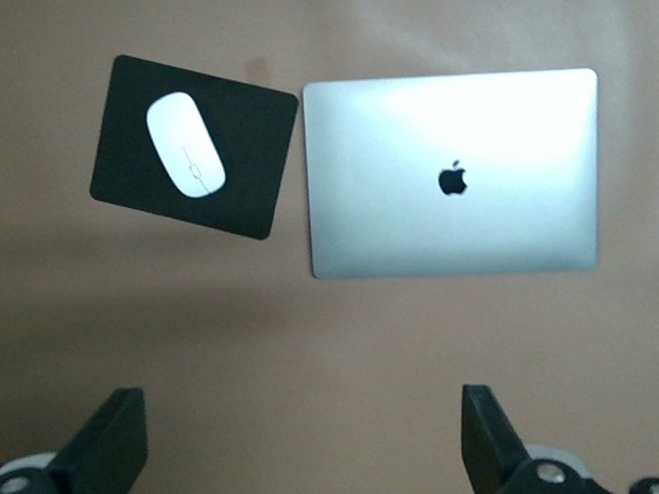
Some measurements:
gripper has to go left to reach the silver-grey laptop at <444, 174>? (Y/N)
N
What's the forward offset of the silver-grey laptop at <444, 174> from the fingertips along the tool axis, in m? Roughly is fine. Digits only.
0.41
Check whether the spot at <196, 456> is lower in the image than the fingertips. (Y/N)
Y
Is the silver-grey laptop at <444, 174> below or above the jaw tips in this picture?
above
